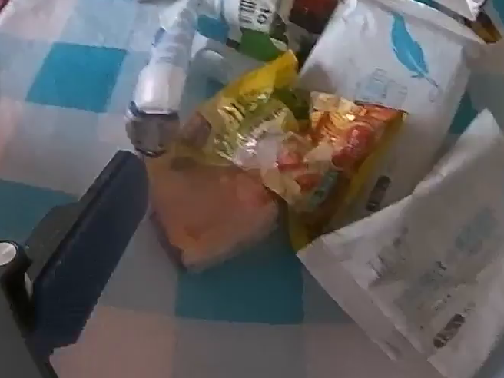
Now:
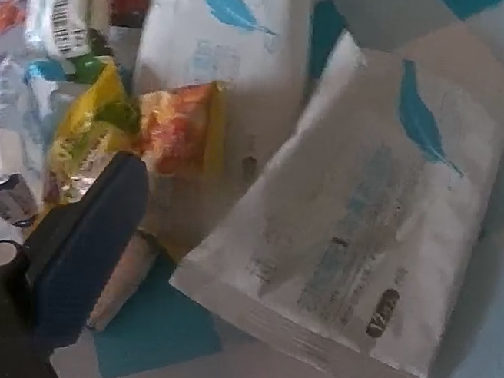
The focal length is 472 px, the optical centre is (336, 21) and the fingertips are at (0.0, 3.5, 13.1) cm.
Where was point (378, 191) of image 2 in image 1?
[477, 238]
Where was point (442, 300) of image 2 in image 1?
[493, 336]
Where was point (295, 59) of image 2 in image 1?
[447, 115]
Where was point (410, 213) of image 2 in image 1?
[491, 263]
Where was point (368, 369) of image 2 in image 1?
[424, 370]
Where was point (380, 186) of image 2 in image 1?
[479, 235]
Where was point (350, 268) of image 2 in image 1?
[439, 289]
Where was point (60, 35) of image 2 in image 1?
[246, 6]
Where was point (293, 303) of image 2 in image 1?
[390, 301]
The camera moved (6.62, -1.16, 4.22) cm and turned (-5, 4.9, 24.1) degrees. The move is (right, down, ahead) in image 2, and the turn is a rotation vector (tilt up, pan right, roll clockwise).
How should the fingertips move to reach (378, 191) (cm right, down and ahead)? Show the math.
In image 1: (477, 238)
Lens distortion: too large to triangulate
Depth by eye ≈ 16.9 cm
Right of the camera ≈ 1.6 cm
Down from the camera ≈ 6.4 cm
From the fingertips = (right, down, depth) - fingertips = (1.6, 6.4, 16.9) - (0.0, 3.5, 13.1) = (1.6, 2.9, 3.8) cm
Between the fingers? no
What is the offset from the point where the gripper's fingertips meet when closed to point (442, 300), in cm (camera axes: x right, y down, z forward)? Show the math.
In image 1: (493, 336)
Lens distortion: too large to triangulate
Depth by eye ≈ 14.6 cm
Right of the camera ≈ 3.9 cm
Down from the camera ≈ 10.1 cm
From the fingertips = (right, down, depth) - fingertips = (3.9, 10.1, 14.6) - (0.0, 3.5, 13.1) = (3.9, 6.6, 1.5) cm
Between the fingers? no
